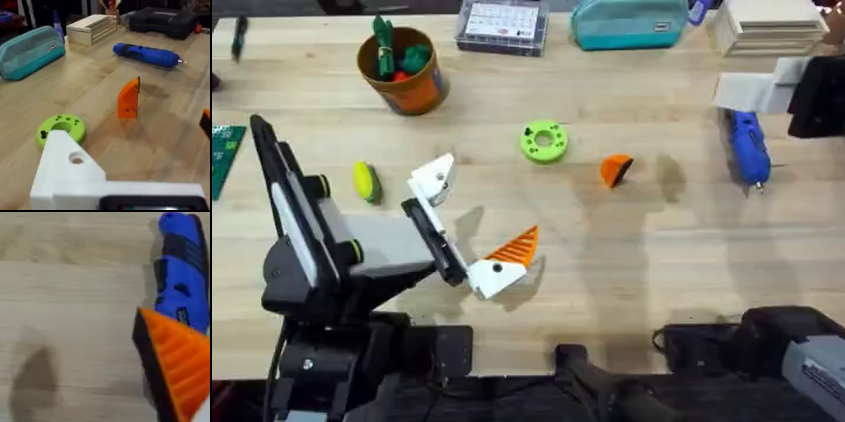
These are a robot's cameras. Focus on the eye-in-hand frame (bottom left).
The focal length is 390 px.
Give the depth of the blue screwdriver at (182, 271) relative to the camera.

about 41.0cm

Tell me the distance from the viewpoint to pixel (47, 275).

about 43.2cm

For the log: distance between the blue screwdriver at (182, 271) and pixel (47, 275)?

about 14.2cm

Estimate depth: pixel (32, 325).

about 41.8cm

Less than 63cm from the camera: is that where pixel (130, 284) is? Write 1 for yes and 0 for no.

1

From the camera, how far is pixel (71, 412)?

about 40.2cm

